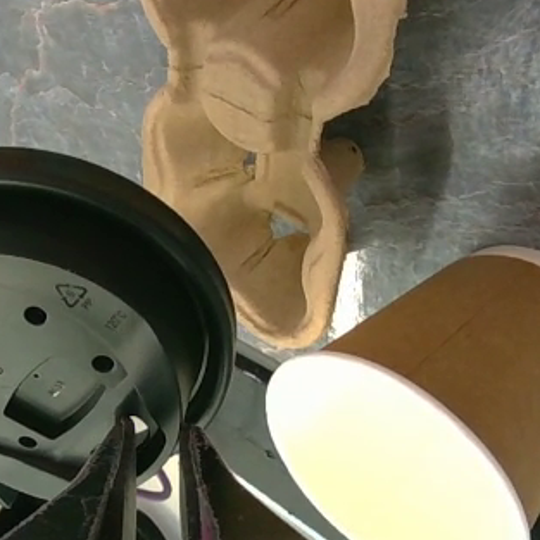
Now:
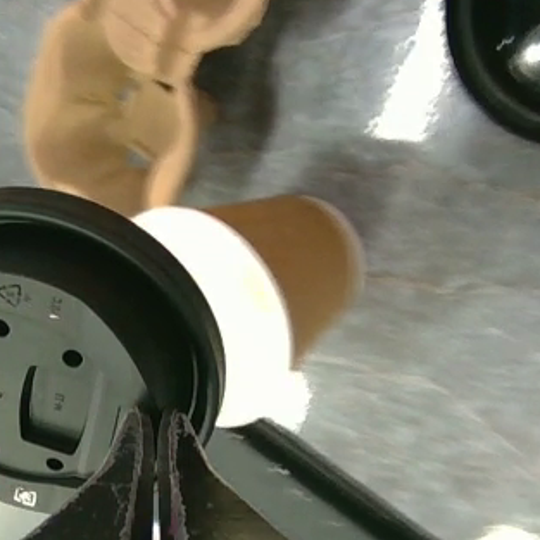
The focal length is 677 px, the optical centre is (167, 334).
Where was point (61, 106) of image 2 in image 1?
[181, 193]
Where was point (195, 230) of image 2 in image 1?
[360, 381]
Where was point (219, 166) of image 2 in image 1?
[387, 220]
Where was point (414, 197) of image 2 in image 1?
out of view
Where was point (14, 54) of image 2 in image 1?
[128, 129]
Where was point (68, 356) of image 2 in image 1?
moved
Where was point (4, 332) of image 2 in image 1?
moved
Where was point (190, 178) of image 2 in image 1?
[352, 236]
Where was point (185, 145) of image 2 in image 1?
[331, 232]
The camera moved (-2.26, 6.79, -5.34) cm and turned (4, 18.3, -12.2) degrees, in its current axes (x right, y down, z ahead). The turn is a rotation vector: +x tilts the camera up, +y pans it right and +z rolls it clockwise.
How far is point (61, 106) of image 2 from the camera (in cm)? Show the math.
In image 1: (181, 193)
Lens distortion: small
Corrected for the turn = (181, 193) rotated by (-4, -18.3, 12.2) degrees = (-13, 220)
Shift in y = 220 - 106 = 114 px
Pixels from centre = 220 - 334 = -114 px
Depth = (focal length * move down - pixels from centre * move ahead) / shift = (677 * 6.79 - (-114) * (-5.34)) / 114 = (4596.83 - 608.76) / 114 = 3988.07 / 114 = 35.0 cm
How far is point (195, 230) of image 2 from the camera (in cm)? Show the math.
In image 1: (360, 381)
Lens distortion: small
Corrected for the turn = (360, 381) rotated by (-4, -18.3, 12.2) degrees = (122, 442)
Shift in y = 442 - 230 = 212 px
Pixels from centre = 442 - 334 = 108 px
Depth = (focal length * move down - pixels from centre * move ahead) / shift = (677 * 6.79 - 108 * (-5.34)) / 212 = (4596.83 - (-576.72)) / 212 = 5173.55 / 212 = 24.4 cm
